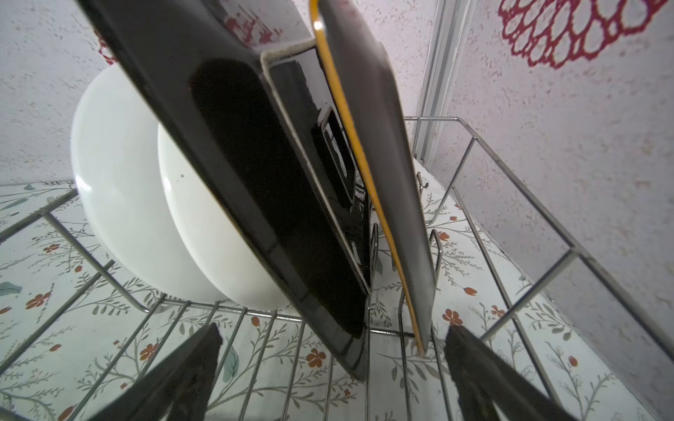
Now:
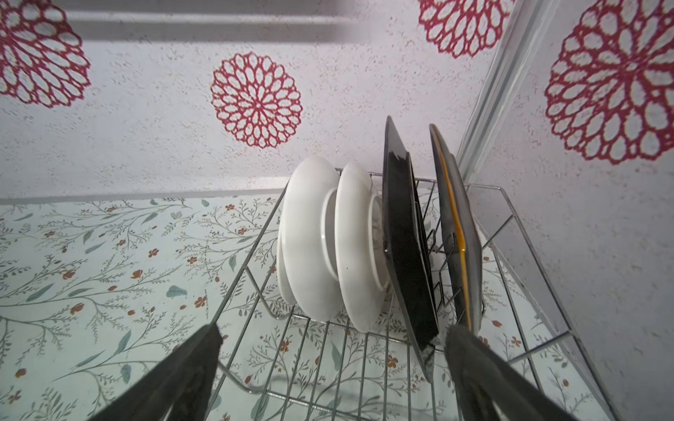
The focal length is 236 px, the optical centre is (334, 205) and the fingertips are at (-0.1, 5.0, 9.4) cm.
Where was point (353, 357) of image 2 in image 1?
[256, 358]
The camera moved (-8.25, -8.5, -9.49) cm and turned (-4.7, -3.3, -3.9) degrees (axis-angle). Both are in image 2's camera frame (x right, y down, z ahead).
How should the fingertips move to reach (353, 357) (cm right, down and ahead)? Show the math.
In image 1: (256, 358)
Lens distortion: small
With the camera's turn undone = (256, 358) rotated by (4.7, 3.3, 3.9) degrees = (265, 325)
Parallax in x = 265 - 353 = -88 px
Pixels from centre = 265 - 334 = -69 px
Depth = (focal length * move right - pixels from centre * move ahead) / parallax = (236 * (-8.25) - (-69) * (-9.49)) / (-88) = (-1947 - 654.81) / (-88) = -2601.81 / (-88) = 29.6 cm
Right of the camera ≈ 2.3 cm
Down from the camera ≈ 18.0 cm
Offset = (right, down, depth) - fingertips = (2.3, 18.0, 29.6) - (-0.1, 5.0, 9.4) = (2.4, 13.0, 20.2) cm
Would the fingertips close on that exact spot? no
